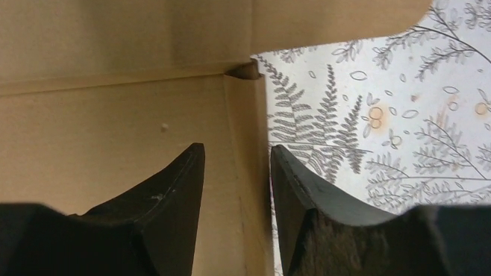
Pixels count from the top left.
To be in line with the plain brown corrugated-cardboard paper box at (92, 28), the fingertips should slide 4.4 centimeters to the left.
